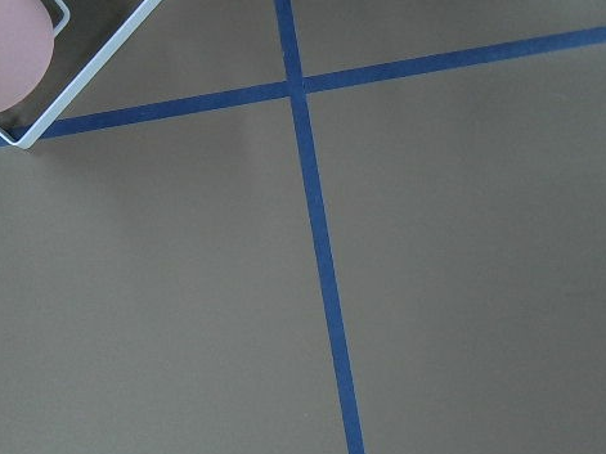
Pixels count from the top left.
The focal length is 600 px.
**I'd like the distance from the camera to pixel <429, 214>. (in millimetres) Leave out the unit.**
367

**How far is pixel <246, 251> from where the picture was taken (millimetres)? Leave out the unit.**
365

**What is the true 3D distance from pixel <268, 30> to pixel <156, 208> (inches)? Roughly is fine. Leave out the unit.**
5

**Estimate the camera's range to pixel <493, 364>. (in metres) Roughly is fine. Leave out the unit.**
0.37

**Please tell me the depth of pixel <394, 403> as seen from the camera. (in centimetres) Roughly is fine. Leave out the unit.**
36

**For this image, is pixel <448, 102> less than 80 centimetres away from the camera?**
Yes

